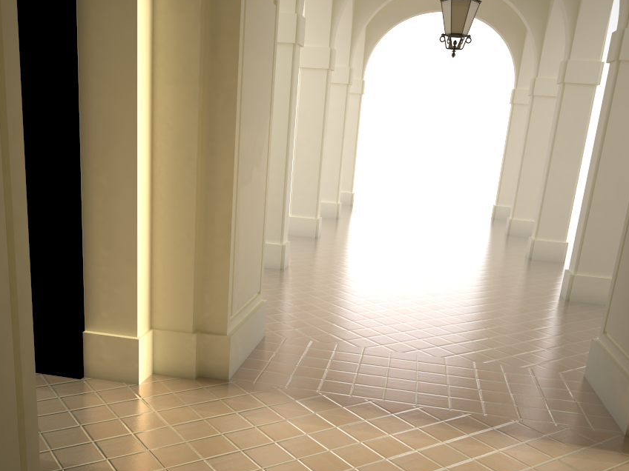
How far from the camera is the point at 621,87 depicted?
9.99 meters

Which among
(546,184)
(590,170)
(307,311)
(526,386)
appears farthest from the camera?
(546,184)

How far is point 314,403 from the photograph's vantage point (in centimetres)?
555

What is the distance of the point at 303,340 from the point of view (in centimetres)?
732

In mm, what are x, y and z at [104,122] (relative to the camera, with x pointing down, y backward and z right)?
(-906, -5407, -1707)

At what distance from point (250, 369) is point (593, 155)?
6.93 m

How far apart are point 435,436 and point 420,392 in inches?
36.5

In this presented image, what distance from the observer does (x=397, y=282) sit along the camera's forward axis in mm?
10814

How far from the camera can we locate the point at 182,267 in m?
5.79

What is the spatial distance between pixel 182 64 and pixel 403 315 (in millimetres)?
4640

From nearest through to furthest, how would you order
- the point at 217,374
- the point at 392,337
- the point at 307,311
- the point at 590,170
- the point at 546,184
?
the point at 217,374 < the point at 392,337 < the point at 307,311 < the point at 590,170 < the point at 546,184

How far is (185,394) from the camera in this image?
5.52 metres

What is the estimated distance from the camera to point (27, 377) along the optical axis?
2718mm

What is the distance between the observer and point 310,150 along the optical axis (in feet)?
48.1

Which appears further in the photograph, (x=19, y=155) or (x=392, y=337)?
(x=392, y=337)

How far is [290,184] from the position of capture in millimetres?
11257

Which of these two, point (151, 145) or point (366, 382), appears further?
point (366, 382)

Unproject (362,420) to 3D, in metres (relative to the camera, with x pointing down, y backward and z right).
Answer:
(1.54, -5.29, 0.40)

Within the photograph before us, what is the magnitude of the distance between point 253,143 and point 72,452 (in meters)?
3.26

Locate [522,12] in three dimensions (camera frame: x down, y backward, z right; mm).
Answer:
(-5446, -17277, 5132)

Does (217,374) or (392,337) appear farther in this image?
(392,337)

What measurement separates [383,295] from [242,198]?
4289mm

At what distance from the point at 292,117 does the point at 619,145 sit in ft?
16.3
